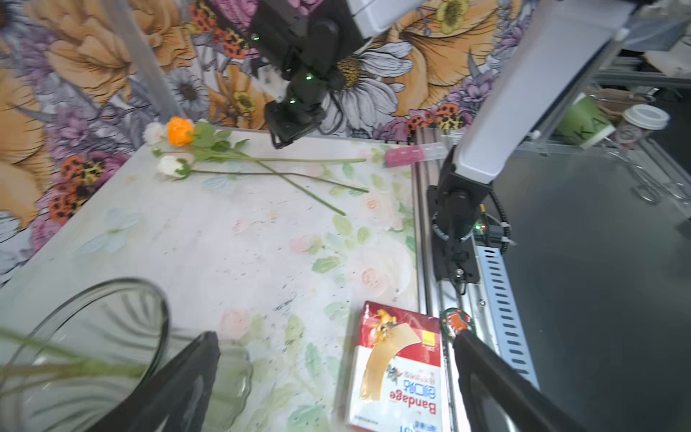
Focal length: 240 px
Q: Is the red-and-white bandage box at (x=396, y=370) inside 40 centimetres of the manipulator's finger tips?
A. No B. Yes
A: B
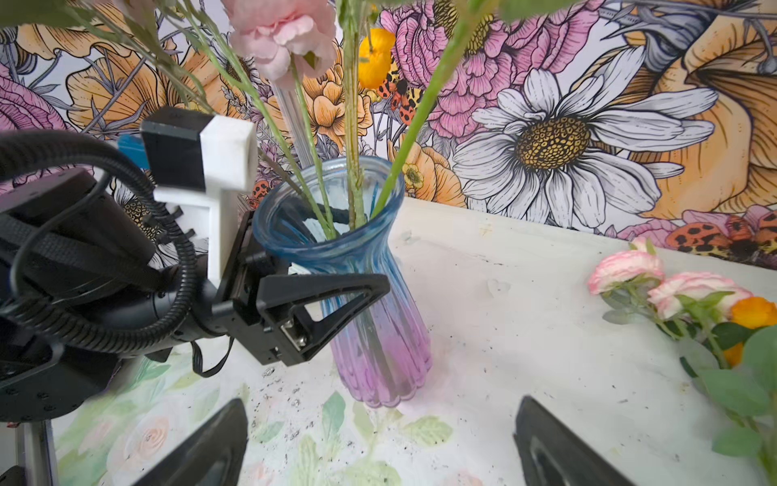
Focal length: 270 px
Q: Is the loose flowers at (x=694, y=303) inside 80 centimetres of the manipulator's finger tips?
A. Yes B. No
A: A
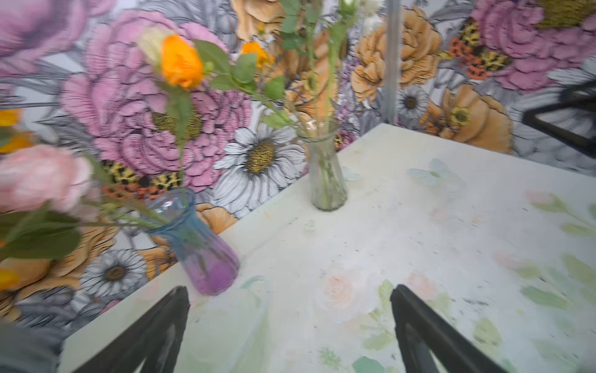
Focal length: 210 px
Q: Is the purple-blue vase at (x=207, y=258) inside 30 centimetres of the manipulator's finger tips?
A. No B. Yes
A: A
